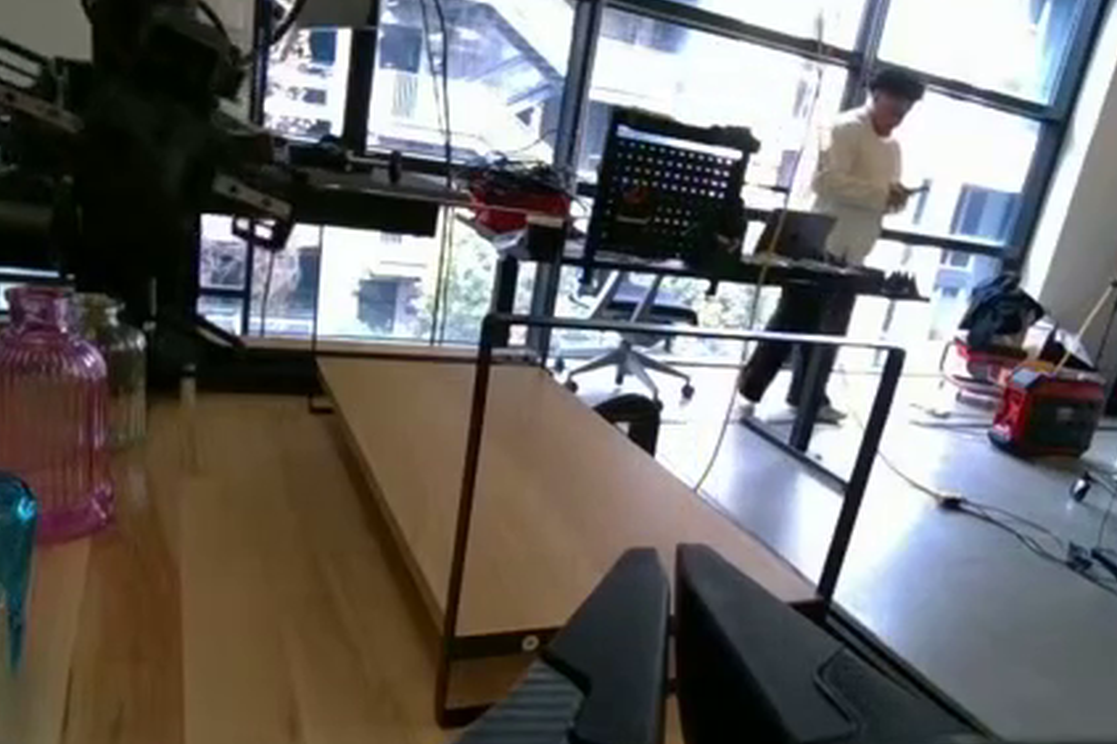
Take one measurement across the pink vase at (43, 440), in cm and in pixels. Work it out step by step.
True size ≈ 13.1 cm
Endpoints: (35, 287), (49, 543)
Apparent size = sqrt((49 - 35)^2 + (543 - 287)^2) = 256 px
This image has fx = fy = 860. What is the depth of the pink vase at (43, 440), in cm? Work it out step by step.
Distance = focal length * true size / apparent size = 860 * 13.1 / 256 = 44.0 cm
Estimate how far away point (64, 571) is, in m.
0.428
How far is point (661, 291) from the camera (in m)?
3.453
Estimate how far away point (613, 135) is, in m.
2.390
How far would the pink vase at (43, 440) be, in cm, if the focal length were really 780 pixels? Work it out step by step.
Distance = focal length * true size / apparent size = 780 * 13.1 / 256 = 39.9 cm
